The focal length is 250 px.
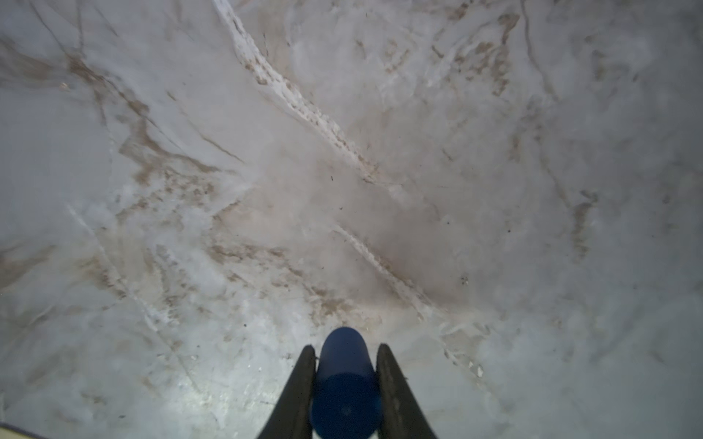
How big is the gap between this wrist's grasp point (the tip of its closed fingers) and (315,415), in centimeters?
2.1

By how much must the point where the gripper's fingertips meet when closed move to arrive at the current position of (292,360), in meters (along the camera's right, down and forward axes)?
(-0.029, 0.025, 0.043)

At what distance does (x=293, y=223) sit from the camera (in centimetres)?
14.0

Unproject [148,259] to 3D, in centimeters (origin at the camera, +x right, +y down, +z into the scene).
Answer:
(-11.4, 2.3, 14.3)

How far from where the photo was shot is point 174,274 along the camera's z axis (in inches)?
5.59

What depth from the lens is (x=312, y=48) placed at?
14.2cm

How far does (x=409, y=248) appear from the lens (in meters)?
0.14

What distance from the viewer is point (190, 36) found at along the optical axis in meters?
0.15

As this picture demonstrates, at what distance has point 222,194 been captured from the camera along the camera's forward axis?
142mm

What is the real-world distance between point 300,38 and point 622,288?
21.8cm

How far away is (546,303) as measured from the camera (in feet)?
0.43

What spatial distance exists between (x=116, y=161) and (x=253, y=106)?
87mm

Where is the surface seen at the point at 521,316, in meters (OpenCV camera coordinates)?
(0.094, 0.050, 0.133)

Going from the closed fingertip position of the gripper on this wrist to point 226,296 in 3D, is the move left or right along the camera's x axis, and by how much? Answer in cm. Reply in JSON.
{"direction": "left", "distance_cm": 6.7}

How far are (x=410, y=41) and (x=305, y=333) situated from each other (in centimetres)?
16.5

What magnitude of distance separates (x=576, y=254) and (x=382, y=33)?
0.510 ft

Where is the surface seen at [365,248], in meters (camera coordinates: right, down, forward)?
(0.011, 0.017, 0.137)

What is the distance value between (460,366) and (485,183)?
94mm

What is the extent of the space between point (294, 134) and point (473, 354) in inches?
5.92

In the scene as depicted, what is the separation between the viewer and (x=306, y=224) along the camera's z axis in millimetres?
139

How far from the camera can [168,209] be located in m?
0.14

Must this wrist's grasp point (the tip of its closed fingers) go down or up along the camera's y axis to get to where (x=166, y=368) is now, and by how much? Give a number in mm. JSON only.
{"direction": "down", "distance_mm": 30}
